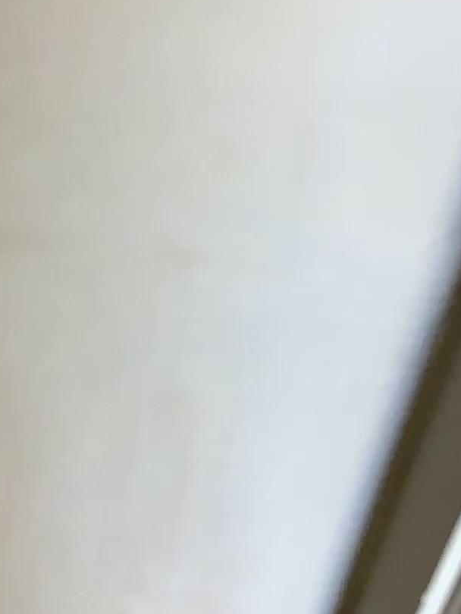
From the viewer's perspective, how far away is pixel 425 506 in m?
0.69

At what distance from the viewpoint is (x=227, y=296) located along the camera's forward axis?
0.59 m

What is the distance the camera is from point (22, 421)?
25.1 inches

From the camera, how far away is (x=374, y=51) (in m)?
0.50

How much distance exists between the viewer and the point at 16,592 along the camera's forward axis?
2.44ft

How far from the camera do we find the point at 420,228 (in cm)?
57

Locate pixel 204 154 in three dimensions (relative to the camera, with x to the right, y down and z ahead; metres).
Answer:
(-0.01, -0.07, 0.53)

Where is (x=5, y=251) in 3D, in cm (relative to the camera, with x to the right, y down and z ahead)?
(-10, -3, 55)

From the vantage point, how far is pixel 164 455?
670mm

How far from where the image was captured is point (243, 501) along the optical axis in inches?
27.8

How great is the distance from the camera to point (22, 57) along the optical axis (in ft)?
1.58
